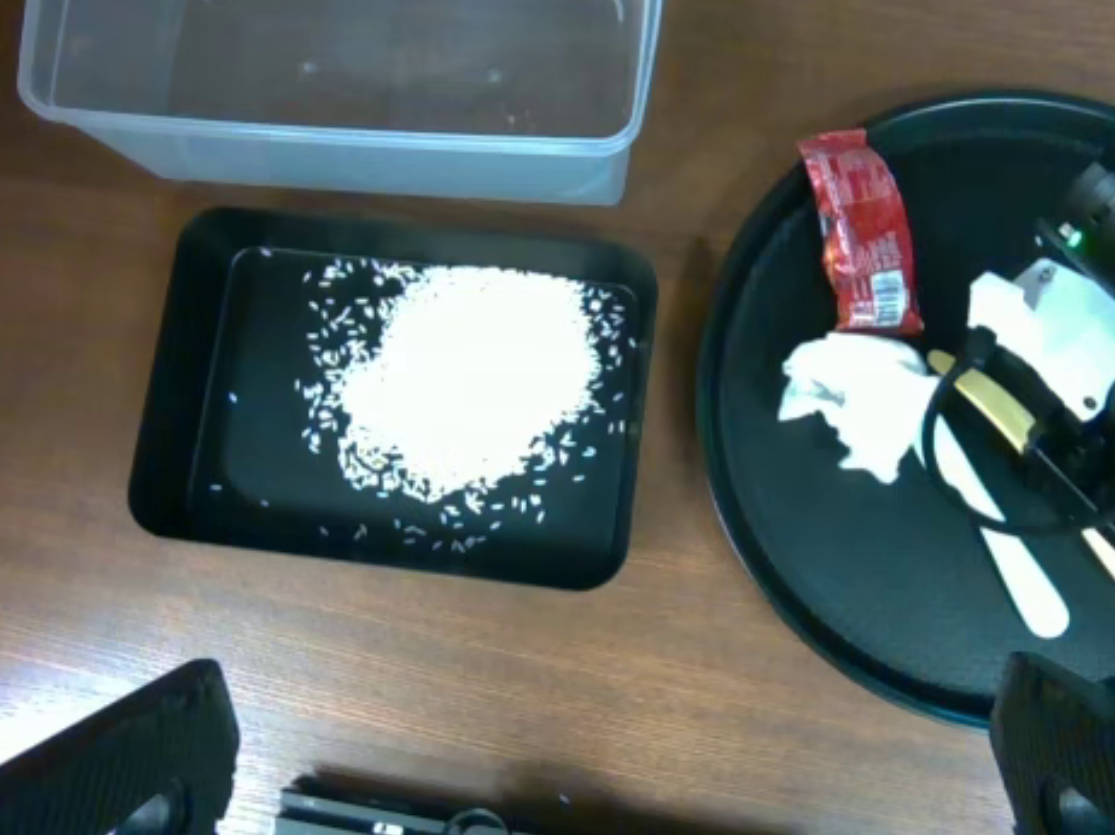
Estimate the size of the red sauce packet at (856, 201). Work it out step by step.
True size ≈ 12.1 cm
Endpoints: (842, 130), (884, 333)
Size in pixels = sqrt((884 - 842)^2 + (333 - 130)^2) = 207 px
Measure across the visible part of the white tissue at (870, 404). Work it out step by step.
True size ≈ 7.7 cm
Endpoints: (786, 372), (921, 424)
Size in pixels = sqrt((921 - 786)^2 + (424 - 372)^2) = 145 px
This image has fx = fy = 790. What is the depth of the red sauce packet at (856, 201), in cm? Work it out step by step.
Depth = focal length * true size / size in pixels = 790 * 12.1 / 207 = 46.2 cm
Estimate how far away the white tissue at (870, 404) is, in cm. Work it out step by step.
Depth = focal length * true size / size in pixels = 790 * 7.7 / 145 = 42.0 cm
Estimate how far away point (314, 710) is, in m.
0.433
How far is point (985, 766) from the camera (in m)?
0.421
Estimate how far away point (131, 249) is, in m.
0.477
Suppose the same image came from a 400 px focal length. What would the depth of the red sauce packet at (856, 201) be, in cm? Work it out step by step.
Depth = focal length * true size / size in pixels = 400 * 12.1 / 207 = 23.4 cm
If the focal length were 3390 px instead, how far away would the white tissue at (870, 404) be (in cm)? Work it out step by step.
Depth = focal length * true size / size in pixels = 3390 * 7.7 / 145 = 180.0 cm
